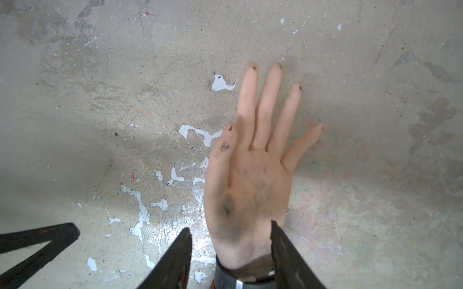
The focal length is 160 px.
> In the gripper's frame of reference, is the black watch up or down from the jaws' axis, and how much?
2.6 inches down
> Where is the black watch left-right relative to the gripper fingers, and how far?
0.3 inches to the left
> how far forward along the gripper's axis is the black watch relative to the finger tips
Around 0.5 inches
